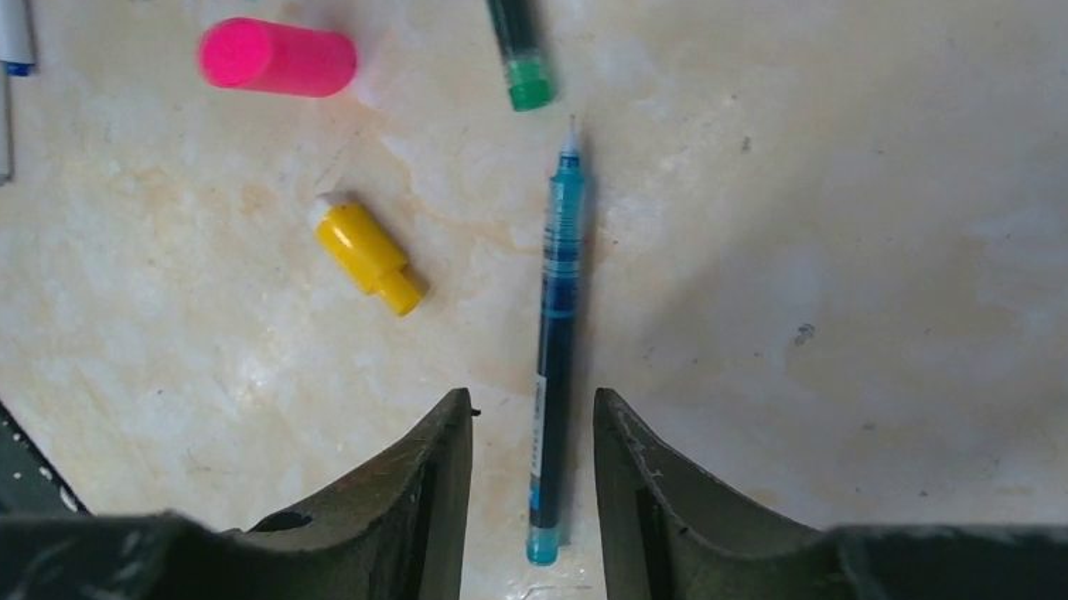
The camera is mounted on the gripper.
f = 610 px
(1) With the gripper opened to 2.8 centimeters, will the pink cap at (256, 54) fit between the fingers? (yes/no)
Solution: yes
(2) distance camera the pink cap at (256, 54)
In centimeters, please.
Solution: 14.4
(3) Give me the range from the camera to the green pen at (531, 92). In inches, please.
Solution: 5.6
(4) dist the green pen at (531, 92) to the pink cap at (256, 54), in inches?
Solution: 2.6
